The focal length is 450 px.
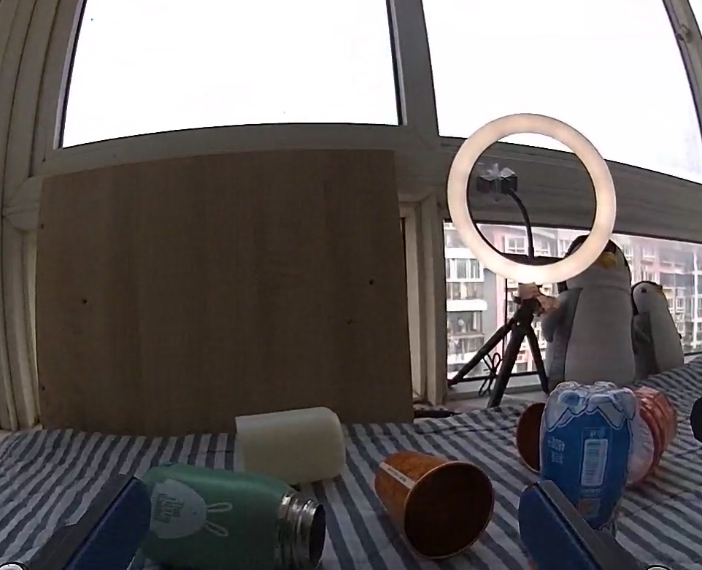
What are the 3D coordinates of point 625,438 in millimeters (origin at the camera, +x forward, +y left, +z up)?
(218, -164, -85)

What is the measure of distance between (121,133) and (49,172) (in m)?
0.137

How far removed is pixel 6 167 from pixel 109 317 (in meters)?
0.350

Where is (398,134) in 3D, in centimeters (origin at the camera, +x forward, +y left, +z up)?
(70.0, -7.7, 24.5)

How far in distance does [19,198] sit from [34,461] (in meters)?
0.428

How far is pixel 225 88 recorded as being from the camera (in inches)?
26.77

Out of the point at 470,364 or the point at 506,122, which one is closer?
the point at 506,122

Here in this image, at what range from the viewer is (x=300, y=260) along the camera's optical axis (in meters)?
0.616

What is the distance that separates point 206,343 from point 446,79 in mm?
616

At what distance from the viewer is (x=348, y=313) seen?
2.025 feet

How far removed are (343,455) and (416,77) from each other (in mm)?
620

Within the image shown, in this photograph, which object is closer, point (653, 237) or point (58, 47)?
point (58, 47)

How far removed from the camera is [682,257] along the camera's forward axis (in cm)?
89.9

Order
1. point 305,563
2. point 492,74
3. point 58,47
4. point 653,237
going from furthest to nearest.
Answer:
point 653,237 > point 492,74 > point 58,47 > point 305,563

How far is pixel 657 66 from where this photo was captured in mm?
887

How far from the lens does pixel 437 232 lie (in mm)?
718

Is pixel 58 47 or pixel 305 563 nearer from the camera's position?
pixel 305 563

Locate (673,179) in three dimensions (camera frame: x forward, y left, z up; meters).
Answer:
(0.872, -0.782, 0.288)

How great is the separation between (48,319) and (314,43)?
0.619 meters

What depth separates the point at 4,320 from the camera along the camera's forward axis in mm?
573

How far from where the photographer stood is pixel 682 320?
0.907 meters

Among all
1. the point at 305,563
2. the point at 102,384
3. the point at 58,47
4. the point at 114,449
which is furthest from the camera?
the point at 58,47

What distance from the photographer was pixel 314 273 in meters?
0.617
